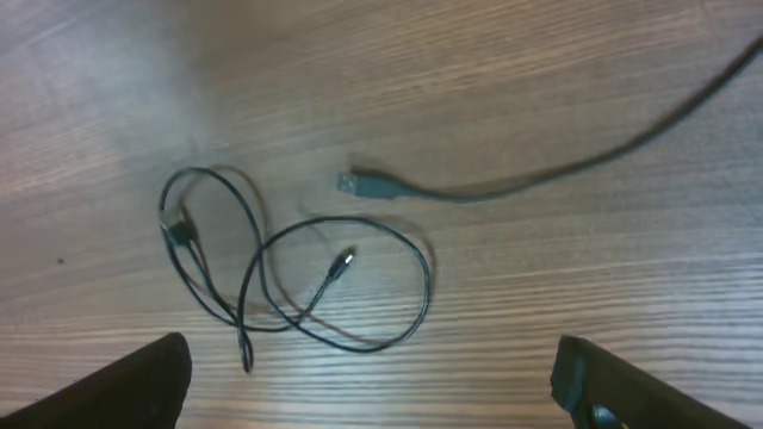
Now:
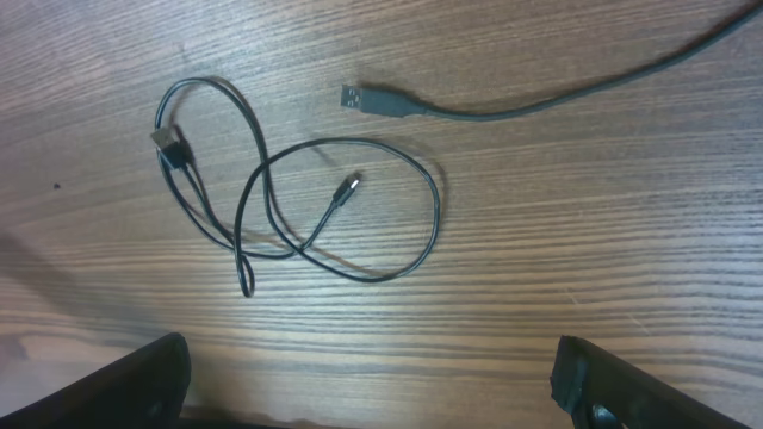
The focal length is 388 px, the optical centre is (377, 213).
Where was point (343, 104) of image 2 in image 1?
[338, 188]
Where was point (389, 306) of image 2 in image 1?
[384, 375]
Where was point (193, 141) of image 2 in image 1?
[198, 220]
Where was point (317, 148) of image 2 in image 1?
[314, 226]
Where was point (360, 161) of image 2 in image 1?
[354, 238]
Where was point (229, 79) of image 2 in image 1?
[232, 166]
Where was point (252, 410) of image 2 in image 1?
out of view
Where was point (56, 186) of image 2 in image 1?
[60, 261]
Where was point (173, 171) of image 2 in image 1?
[177, 247]
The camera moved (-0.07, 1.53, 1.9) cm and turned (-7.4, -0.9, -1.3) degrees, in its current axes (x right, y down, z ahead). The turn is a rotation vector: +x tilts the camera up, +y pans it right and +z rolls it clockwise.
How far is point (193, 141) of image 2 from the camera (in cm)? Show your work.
Same point in image 1: (198, 220)
Lens distortion: small
Without the rotation = (198, 220) rotated by (7.4, 0.9, 1.3) degrees = (205, 166)
Shift in y = 166 - 141 = 25 px
Pixels from centre = 166 - 213 = -47 px
Depth = (focal length × move down - pixels from centre × move ahead) / shift = (388 × 1.53 - (-47) × 1.9) / 25 = (593.64 - (-89.3)) / 25 = 682.94 / 25 = 27.3 cm
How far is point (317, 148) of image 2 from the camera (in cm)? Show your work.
Same point in image 1: (314, 226)
Lens distortion: small
Without the rotation = (314, 226) rotated by (7.4, 0.9, 1.3) degrees = (320, 174)
Shift in y = 174 - 148 = 26 px
Pixels from centre = 174 - 213 = -39 px
Depth = (focal length × move down - pixels from centre × move ahead) / shift = (388 × 1.53 - (-39) × 1.9) / 26 = (593.64 - (-74.1)) / 26 = 667.74 / 26 = 25.7 cm
